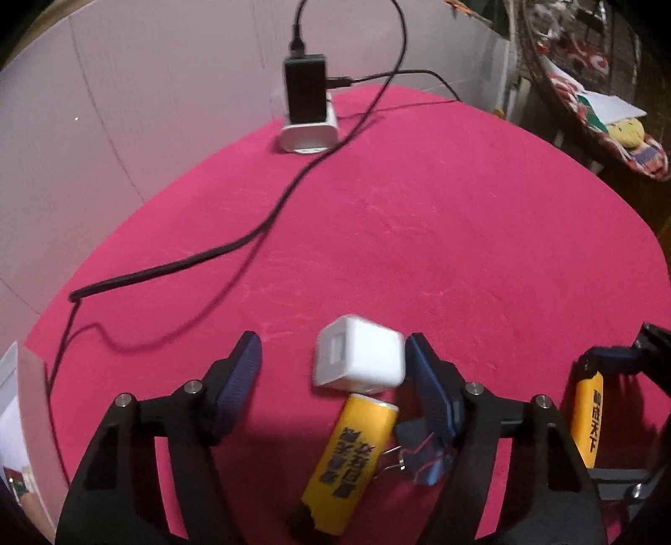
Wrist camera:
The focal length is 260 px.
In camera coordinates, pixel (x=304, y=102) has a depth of 0.19 m.
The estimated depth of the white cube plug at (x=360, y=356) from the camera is 0.09 m.
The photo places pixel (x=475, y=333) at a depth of 0.13 m.
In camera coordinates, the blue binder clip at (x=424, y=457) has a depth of 0.08 m.
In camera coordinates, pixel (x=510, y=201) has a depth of 0.18 m.
